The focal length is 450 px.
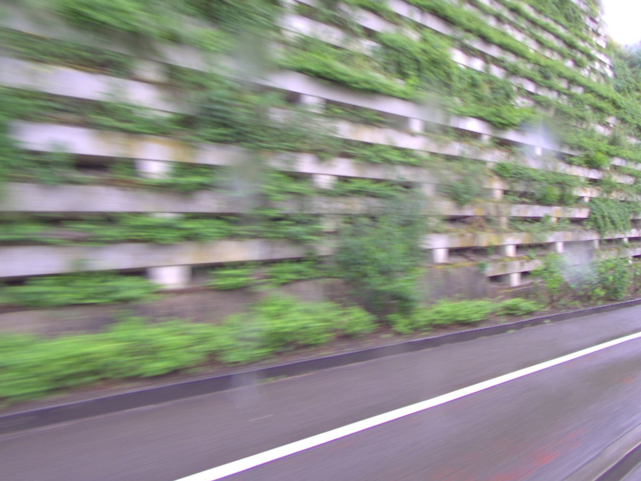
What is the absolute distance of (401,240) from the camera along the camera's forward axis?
22.8ft

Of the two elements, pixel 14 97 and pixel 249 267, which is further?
pixel 249 267

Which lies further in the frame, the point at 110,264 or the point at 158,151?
the point at 158,151

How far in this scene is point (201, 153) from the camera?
18.6ft

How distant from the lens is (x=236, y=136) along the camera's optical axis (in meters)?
5.95

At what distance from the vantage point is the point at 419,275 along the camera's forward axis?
6331mm

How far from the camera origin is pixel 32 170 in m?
4.64

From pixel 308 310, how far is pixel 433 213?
3.51 metres

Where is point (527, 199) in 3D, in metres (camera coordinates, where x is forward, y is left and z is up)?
(9.97, -4.70, 0.89)

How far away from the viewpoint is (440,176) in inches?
331

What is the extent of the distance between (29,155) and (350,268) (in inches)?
155

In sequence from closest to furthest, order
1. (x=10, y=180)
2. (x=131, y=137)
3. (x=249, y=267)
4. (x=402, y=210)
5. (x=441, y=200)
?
(x=10, y=180) < (x=131, y=137) < (x=249, y=267) < (x=402, y=210) < (x=441, y=200)

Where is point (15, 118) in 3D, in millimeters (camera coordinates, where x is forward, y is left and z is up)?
(4549, 2875, 1109)

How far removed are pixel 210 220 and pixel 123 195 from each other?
3.37ft

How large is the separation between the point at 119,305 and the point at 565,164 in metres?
11.4

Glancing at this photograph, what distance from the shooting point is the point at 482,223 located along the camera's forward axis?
8810 millimetres

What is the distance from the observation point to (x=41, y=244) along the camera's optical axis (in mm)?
4466

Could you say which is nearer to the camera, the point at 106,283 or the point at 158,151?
the point at 106,283

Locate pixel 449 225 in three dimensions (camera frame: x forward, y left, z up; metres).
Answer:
(8.46, -2.46, 0.28)

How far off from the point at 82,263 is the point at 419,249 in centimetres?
492

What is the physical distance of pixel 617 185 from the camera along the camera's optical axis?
1400cm

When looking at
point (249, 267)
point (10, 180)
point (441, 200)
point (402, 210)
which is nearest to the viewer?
point (10, 180)

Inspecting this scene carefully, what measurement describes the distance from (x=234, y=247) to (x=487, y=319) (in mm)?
4167
